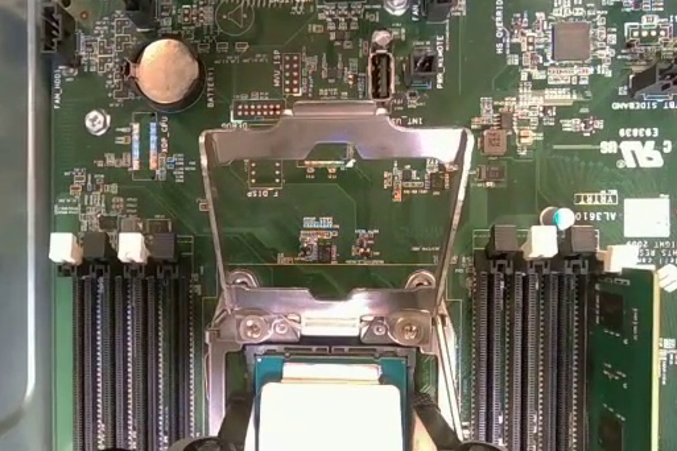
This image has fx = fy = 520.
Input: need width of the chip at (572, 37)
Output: ~11 mm
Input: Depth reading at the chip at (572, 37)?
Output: ~155 mm
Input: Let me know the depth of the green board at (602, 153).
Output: ~155 mm
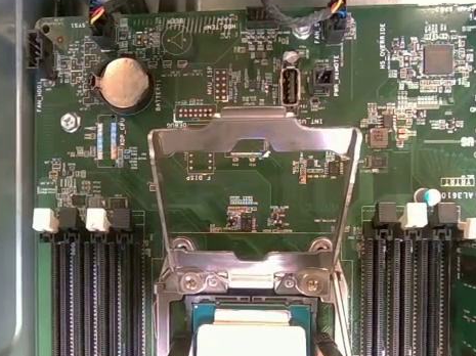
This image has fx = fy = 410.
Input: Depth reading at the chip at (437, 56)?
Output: ~155 mm
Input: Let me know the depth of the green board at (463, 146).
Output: ~155 mm
